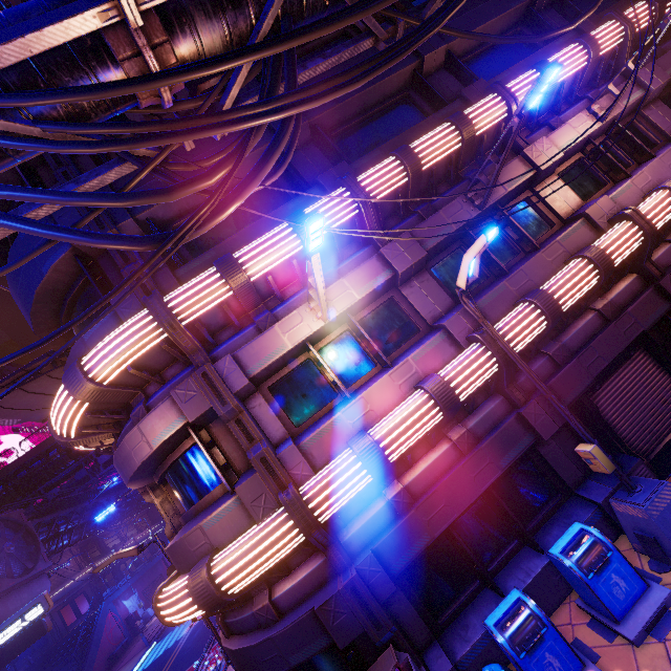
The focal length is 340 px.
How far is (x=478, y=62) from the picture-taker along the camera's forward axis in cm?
1082

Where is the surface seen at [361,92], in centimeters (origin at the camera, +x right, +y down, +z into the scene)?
(71, -669, 925)

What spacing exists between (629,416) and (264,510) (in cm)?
857

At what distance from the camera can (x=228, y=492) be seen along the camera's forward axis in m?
6.81

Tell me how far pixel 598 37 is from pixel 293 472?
1437 centimetres

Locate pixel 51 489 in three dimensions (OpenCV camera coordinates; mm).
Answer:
(-26442, 14321, 31281)

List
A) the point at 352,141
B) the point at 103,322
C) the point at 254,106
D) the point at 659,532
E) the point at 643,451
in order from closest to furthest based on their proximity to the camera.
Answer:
1. the point at 254,106
2. the point at 659,532
3. the point at 103,322
4. the point at 643,451
5. the point at 352,141

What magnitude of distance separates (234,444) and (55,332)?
397cm

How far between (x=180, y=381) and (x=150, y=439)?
1278 millimetres

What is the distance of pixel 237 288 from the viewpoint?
7.05 metres

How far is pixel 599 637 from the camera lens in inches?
213

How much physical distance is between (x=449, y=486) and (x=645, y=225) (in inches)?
303

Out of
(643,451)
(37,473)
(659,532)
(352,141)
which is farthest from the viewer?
(37,473)

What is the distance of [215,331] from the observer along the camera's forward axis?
762 cm

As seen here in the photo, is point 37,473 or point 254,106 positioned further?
point 37,473

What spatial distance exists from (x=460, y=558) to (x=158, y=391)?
7.36 m

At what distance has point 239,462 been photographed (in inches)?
267

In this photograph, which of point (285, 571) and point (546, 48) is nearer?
point (285, 571)

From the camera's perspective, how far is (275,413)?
7.39 meters

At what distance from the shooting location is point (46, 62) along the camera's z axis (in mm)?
4219

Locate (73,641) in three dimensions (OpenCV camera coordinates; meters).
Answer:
(-24.46, 28.58, 31.38)

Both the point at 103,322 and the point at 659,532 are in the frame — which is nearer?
the point at 659,532

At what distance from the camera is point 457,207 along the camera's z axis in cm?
848
